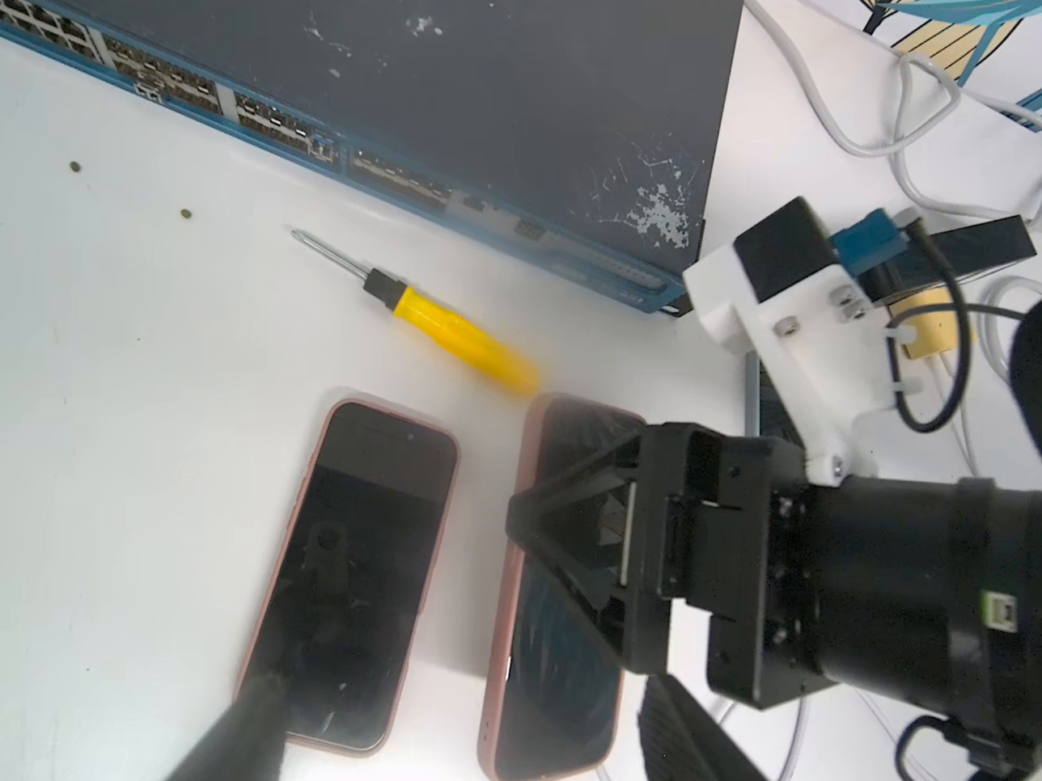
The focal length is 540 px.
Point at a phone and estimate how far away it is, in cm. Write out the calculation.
Pixel: (345, 598)
Edges: (281, 556), (422, 600)
Apparent size = sqrt((422 - 281)^2 + (600 - 556)^2) = 148 px
Physical size: about 7.1 cm
Distance = focal length * physical size / apparent size = 540 * 7.1 / 148 = 25.9 cm
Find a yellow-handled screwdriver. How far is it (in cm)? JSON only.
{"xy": [454, 332], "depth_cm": 30.1}
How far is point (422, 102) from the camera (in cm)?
29.9
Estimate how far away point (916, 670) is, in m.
0.14
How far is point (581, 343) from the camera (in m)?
0.34
